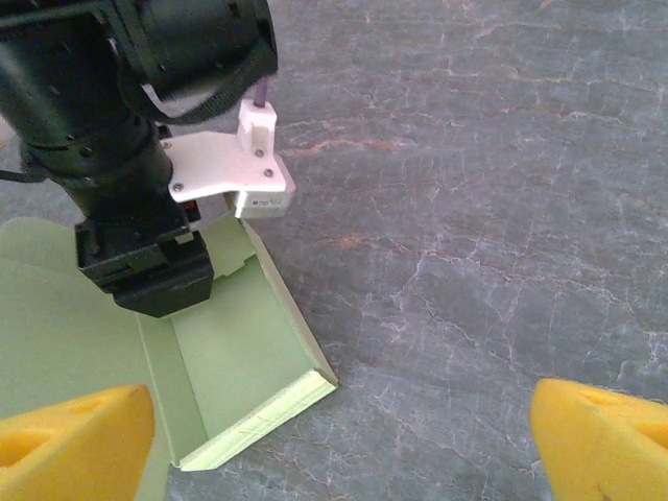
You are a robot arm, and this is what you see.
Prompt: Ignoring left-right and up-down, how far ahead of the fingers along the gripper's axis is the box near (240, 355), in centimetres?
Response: 17.1cm.

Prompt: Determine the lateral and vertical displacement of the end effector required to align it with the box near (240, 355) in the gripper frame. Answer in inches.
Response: Left: 2.9in, down: 5.3in.

